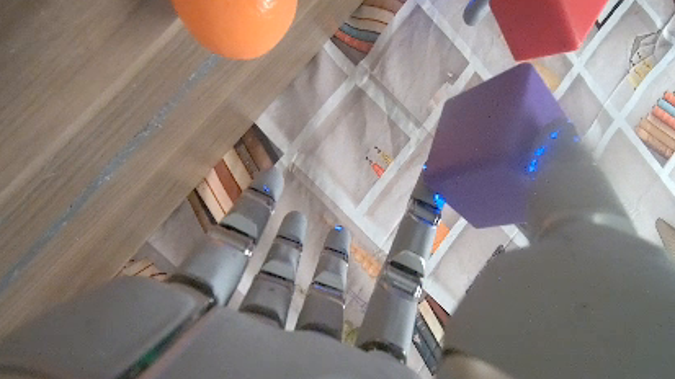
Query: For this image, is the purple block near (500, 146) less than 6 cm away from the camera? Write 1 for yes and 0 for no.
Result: 0
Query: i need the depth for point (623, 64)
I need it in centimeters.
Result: ~73.0 cm.
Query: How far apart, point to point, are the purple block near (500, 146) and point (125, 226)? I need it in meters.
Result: ~0.471 m.
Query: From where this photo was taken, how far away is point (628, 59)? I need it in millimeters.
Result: ~732 mm.
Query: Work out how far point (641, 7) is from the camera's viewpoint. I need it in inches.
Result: ~29.2 in.
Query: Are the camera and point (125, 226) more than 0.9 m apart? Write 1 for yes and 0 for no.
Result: 0
